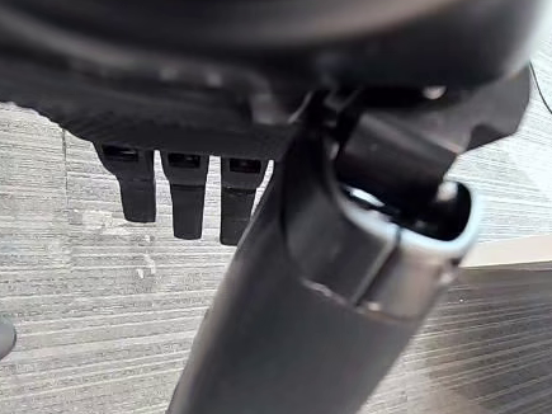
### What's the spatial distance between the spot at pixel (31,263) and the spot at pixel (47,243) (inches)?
1.5 in

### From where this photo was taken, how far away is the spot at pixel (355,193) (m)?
0.062 m

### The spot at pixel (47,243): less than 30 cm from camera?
Nope

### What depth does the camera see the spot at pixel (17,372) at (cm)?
52.4 cm

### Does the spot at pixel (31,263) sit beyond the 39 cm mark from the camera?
Yep

